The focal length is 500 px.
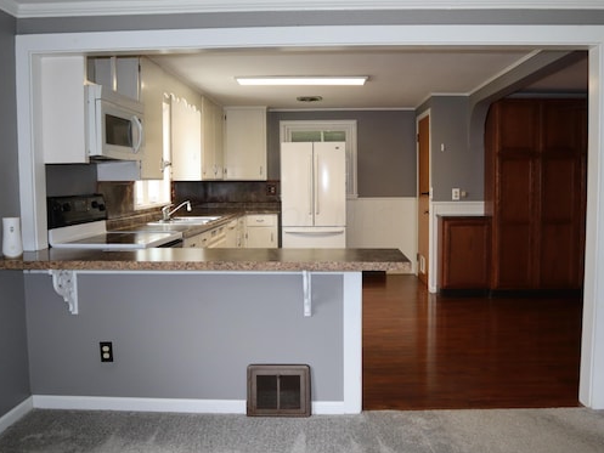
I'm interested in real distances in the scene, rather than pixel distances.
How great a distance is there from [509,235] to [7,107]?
4.52 m

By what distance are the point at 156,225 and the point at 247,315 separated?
5.96ft

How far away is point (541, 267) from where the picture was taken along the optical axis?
514cm

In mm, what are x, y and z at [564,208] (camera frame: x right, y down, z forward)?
(2727, -190, 5077)

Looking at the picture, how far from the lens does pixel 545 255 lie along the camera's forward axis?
513 cm

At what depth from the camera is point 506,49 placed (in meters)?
2.60

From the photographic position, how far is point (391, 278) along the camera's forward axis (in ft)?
20.2

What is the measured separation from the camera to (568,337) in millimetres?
3915

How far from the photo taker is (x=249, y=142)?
611 cm

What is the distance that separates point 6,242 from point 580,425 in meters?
3.00

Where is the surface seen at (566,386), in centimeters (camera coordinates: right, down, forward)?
(160, 97, 296)

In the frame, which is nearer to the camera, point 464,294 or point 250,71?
point 250,71

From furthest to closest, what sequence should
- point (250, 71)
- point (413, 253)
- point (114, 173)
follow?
1. point (413, 253)
2. point (250, 71)
3. point (114, 173)

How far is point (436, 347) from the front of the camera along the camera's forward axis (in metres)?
3.68

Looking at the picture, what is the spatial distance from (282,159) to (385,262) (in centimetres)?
351

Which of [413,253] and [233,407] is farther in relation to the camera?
[413,253]

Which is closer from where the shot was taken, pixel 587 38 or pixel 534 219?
pixel 587 38

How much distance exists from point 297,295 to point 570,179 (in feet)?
12.6

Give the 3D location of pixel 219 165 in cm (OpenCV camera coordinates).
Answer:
(-96, -71, 580)

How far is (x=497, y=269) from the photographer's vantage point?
5.16m

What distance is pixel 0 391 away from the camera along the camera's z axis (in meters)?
2.49

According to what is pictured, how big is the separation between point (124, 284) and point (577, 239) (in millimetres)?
4529

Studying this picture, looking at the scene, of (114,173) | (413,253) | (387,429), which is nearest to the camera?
(387,429)
